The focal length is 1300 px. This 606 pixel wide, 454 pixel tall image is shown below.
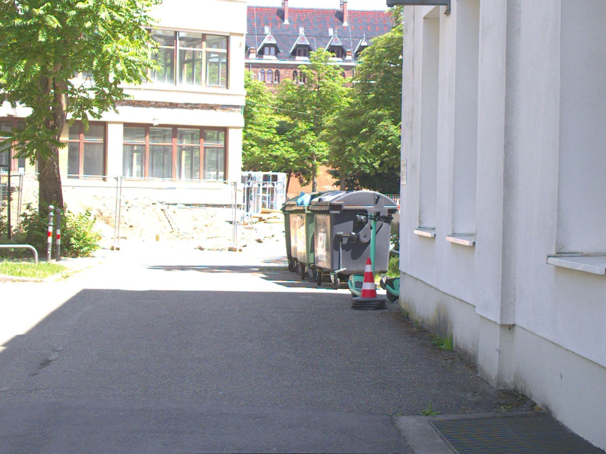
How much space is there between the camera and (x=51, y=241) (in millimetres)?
26637

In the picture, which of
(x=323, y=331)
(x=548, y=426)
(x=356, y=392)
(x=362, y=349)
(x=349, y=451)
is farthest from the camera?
(x=323, y=331)

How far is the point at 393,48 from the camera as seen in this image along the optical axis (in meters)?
65.6

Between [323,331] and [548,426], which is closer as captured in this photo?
[548,426]

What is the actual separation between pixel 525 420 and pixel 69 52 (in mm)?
17721

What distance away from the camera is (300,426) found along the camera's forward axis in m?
8.13

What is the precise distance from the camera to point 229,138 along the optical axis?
6030cm

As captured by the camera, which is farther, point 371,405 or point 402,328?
point 402,328

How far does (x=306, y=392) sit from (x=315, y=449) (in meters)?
2.03

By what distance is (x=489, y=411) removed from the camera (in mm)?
8668

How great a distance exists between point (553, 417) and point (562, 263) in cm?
104

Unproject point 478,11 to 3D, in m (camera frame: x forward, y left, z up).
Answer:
(11.80, -1.59, 1.94)

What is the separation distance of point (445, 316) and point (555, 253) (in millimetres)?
4424

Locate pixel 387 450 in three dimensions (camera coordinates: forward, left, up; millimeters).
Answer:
(7467, -486, -1273)

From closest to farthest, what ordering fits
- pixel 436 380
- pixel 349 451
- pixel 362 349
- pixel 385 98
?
pixel 349 451 → pixel 436 380 → pixel 362 349 → pixel 385 98

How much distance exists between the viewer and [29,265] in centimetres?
2124

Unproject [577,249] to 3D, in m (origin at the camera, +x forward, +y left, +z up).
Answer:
(8.11, -1.71, -0.14)

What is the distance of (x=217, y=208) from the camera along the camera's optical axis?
46.9m

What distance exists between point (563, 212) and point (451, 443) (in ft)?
5.40

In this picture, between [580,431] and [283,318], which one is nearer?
[580,431]

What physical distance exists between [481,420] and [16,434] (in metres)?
2.96

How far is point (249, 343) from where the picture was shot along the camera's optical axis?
12.3m

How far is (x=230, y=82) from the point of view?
60293 millimetres
